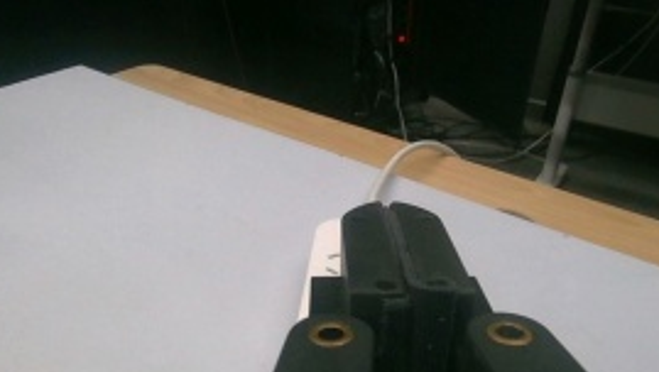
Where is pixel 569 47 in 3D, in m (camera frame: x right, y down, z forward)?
(0.830, -0.477, 1.864)

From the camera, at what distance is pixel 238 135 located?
1.693 ft

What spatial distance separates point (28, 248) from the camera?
35.5 centimetres

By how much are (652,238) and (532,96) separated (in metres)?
1.69

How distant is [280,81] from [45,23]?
0.77m

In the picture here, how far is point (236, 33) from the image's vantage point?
1.65 meters

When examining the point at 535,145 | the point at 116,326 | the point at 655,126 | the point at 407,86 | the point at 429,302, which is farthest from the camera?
the point at 407,86

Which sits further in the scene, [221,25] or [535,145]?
[535,145]

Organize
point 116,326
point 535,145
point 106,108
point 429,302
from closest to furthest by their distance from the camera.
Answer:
point 429,302 → point 116,326 → point 106,108 → point 535,145

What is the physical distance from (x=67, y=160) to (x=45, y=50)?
32.07 inches

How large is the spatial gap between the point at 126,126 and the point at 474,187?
1.114 ft

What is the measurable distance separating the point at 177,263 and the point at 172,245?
0.065 ft

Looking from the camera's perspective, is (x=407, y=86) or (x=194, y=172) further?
(x=407, y=86)

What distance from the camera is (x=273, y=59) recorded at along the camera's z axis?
1.72 metres

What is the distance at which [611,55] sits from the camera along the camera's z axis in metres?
1.86

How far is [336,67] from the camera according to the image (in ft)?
5.78

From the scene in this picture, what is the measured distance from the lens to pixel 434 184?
0.48 m

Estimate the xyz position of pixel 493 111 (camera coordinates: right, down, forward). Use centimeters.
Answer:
(60.0, -27.1, 196.3)

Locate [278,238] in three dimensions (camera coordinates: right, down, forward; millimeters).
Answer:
(-36, 37, 373)

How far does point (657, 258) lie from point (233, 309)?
316 millimetres

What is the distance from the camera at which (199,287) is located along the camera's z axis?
32.6 centimetres

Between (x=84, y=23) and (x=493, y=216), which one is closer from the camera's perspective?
(x=493, y=216)

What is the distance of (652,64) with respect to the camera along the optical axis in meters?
1.83
